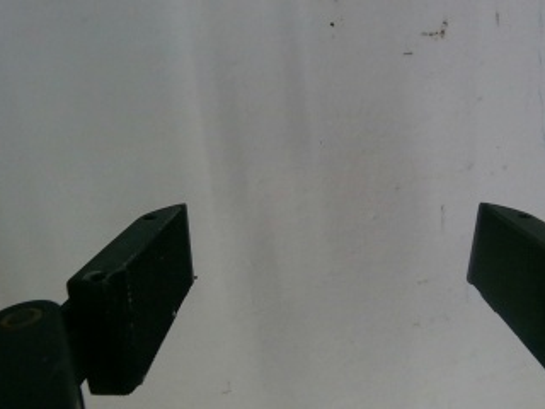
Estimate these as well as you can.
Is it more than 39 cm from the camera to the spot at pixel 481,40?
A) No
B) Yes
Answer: A)
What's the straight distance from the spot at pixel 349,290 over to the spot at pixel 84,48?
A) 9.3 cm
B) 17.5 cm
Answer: B)
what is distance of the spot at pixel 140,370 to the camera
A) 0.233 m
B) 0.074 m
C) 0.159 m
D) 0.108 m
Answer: B)
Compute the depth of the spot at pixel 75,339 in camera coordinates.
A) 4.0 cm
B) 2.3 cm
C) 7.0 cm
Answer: C)
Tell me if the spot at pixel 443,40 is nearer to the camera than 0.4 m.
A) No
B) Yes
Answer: B)
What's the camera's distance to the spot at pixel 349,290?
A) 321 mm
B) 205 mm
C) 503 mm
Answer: B)
